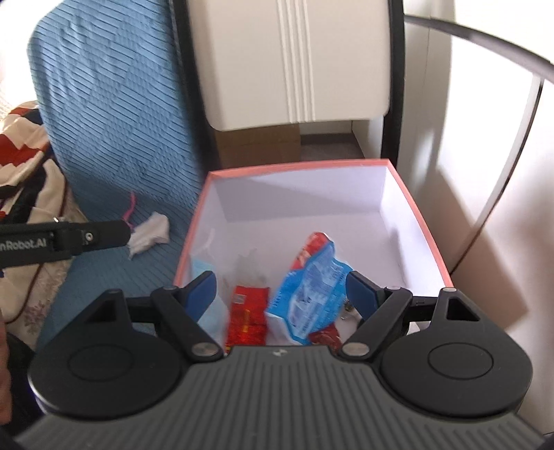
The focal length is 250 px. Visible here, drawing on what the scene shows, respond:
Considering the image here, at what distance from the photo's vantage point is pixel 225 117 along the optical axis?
38.2 cm

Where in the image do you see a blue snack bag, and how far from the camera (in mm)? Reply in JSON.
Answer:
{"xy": [308, 287], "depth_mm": 318}

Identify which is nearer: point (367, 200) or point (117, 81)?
point (117, 81)

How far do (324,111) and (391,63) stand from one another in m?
0.14

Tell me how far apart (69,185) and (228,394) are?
63.6 cm

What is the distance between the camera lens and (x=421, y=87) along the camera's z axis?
483mm

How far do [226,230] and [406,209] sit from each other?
31.4cm

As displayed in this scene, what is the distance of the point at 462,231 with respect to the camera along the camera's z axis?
0.37m

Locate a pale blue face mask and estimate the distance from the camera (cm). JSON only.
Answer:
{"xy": [215, 318], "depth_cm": 31.3}

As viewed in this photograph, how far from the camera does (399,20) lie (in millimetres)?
277

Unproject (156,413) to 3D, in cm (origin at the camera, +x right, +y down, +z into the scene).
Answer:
(-2.4, 3.8, 3.3)

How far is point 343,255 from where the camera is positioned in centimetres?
41.5

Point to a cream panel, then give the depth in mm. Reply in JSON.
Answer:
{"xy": [298, 59], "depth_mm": 329}

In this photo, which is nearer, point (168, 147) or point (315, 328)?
point (315, 328)

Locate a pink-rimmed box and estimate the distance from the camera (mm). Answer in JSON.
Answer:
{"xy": [429, 242], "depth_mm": 277}

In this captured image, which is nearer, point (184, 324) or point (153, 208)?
point (184, 324)

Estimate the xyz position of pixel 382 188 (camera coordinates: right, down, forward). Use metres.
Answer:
(0.183, -0.042, 0.436)

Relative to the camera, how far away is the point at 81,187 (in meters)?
0.46

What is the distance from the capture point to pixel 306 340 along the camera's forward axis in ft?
0.96

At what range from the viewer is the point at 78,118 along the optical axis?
1.186ft

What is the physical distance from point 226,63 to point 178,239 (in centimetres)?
33.1

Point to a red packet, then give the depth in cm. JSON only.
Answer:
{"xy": [248, 318], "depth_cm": 32.7}
